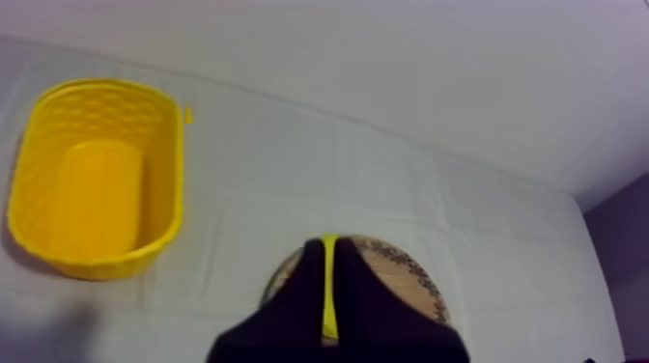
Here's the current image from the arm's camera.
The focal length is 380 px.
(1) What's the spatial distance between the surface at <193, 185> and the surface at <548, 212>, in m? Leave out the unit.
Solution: 0.986
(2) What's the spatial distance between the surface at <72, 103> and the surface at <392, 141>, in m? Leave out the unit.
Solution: 0.619
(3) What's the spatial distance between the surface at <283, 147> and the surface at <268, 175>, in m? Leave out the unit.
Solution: 0.072
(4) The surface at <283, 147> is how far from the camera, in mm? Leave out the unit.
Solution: 644
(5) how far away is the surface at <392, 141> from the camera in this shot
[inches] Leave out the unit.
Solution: 31.3
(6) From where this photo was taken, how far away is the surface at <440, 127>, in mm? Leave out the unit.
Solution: 803
